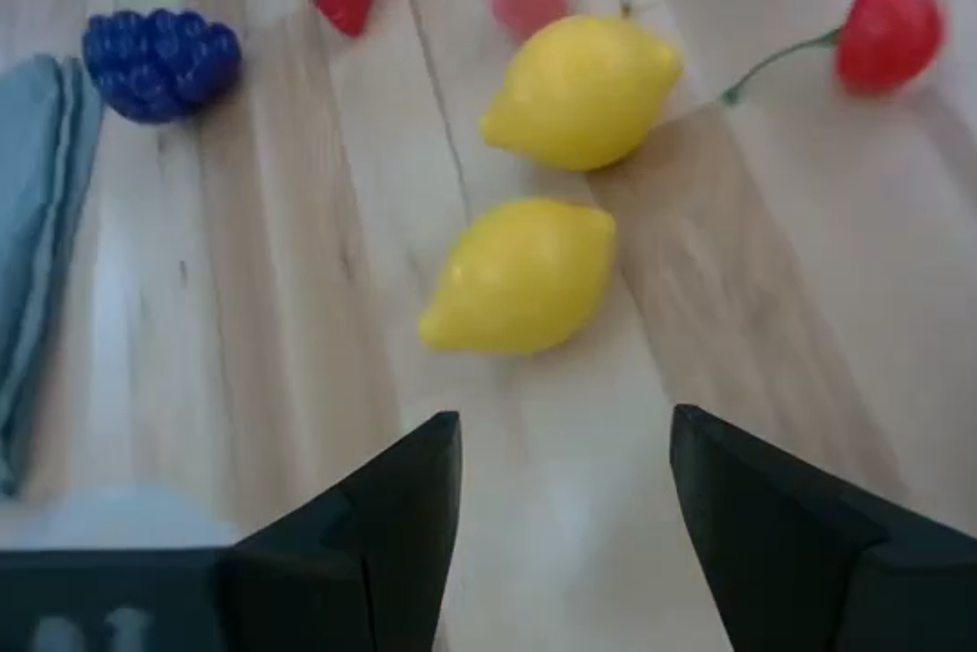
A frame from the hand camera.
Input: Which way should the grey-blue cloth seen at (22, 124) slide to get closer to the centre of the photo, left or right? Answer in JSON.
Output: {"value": "right"}
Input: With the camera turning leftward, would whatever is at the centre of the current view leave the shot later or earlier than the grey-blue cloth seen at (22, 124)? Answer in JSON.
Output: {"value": "earlier"}
